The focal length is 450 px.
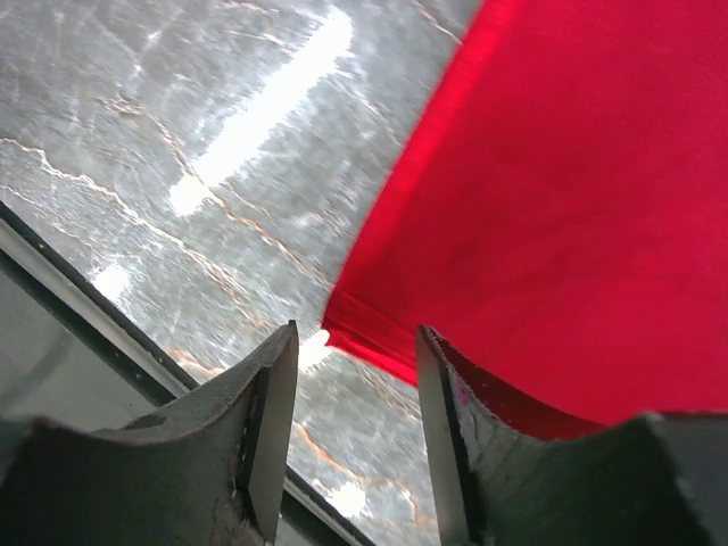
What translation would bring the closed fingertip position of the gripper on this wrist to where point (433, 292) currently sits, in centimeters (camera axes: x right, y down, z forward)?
(2.8, -1.4, 1.6)

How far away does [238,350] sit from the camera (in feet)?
0.597

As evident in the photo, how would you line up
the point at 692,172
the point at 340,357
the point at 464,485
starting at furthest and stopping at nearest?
the point at 340,357 → the point at 692,172 → the point at 464,485

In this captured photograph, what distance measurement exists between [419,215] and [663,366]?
109 millimetres

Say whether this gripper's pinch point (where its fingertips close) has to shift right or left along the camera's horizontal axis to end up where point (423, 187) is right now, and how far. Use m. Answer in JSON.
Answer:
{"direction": "right", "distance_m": 0.023}

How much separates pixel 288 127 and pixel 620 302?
0.133 metres

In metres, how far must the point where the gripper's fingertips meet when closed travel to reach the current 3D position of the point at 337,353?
0.032

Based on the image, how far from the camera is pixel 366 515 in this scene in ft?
0.671

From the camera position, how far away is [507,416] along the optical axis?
7.6 cm

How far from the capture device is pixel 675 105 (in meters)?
0.138

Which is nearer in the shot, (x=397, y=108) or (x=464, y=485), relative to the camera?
(x=464, y=485)

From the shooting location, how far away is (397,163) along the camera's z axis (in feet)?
0.500

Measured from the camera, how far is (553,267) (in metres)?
0.157

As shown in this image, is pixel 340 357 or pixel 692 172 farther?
pixel 340 357

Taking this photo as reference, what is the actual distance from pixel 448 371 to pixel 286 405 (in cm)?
5.0

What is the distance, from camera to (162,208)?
0.542 ft

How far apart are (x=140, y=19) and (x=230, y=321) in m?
0.110

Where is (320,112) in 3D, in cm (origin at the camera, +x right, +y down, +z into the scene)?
(-1.4, -5.5, 14.9)

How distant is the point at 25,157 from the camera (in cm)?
16.3

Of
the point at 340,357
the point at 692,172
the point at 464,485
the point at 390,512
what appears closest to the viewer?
the point at 464,485

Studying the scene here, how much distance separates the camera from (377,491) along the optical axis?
0.199m

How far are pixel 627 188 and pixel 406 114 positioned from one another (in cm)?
7.7

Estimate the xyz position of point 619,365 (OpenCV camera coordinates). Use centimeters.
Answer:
(9.7, 3.5, 16.7)

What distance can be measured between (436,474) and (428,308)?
6.6 cm

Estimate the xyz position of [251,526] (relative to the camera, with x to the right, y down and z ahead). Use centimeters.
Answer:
(-2.2, 5.1, 8.8)

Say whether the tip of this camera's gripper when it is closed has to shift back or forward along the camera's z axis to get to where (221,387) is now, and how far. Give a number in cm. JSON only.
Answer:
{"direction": "back", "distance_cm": 5.5}

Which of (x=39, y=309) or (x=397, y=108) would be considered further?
(x=39, y=309)
